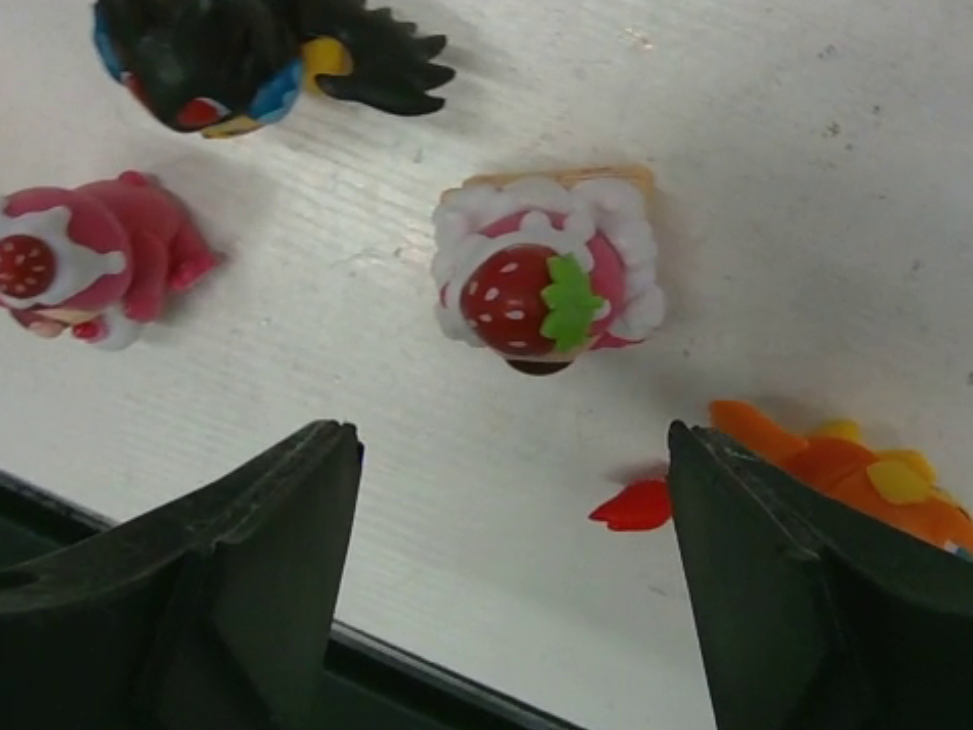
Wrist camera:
> If this photo were placed immediately to the left of another photo, would the black winged toy at (217, 41) be closer to the join than to this photo's outer edge?
A: no
B: yes
A
> Would the pink toy at (84, 260) be right of centre in a horizontally flipped copy of this image?
A: yes
B: no
A
> If a plan requires the black winged toy at (217, 41) to be right of the gripper in the camera view, is that requirement met?
A: no
B: yes
A
